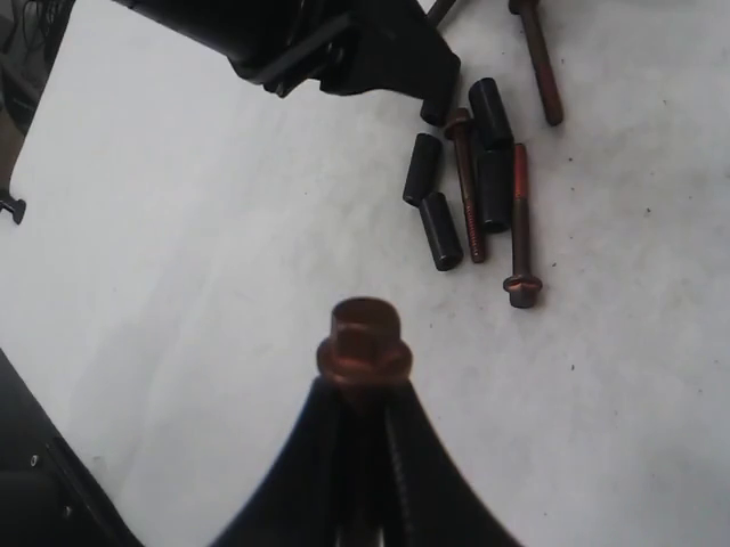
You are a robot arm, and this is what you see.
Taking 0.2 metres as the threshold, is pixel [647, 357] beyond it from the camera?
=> Yes.
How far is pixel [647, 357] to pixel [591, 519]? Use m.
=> approx 0.073 metres
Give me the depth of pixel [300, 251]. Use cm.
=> 36.4 centimetres, roughly.
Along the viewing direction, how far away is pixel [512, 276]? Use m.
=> Somewhere near 0.274 metres.
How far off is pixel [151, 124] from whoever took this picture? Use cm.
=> Roughly 50.3 centimetres from the viewpoint.
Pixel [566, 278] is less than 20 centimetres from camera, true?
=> No.
